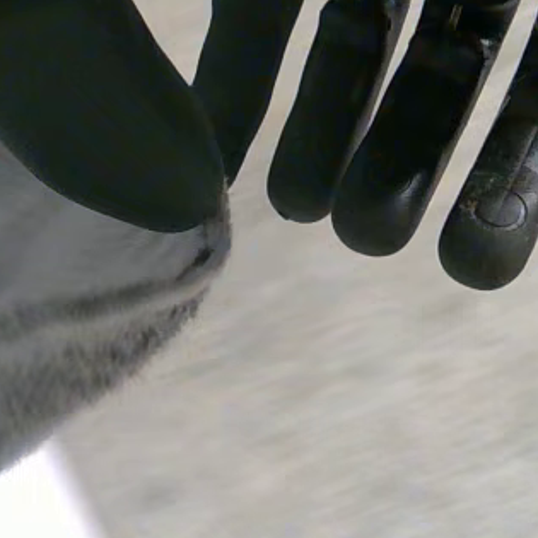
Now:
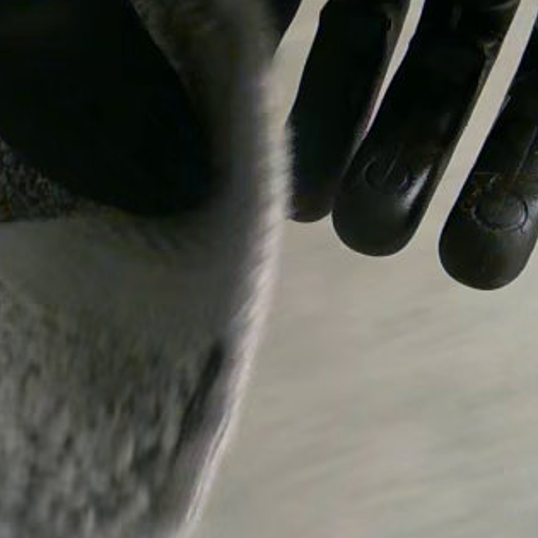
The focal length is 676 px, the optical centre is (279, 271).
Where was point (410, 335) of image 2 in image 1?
out of view
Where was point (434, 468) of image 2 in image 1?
out of view
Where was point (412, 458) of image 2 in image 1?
out of view
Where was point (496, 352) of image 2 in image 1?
out of view
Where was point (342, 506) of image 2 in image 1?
out of view
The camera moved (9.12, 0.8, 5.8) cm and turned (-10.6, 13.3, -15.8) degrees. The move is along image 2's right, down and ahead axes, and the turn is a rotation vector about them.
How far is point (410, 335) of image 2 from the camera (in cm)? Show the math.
Match in image 1: out of view, so can't triangulate
Depth ~ 58.9 cm
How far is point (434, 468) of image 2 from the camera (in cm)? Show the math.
Match in image 1: out of view, so can't triangulate
Depth ~ 59.2 cm
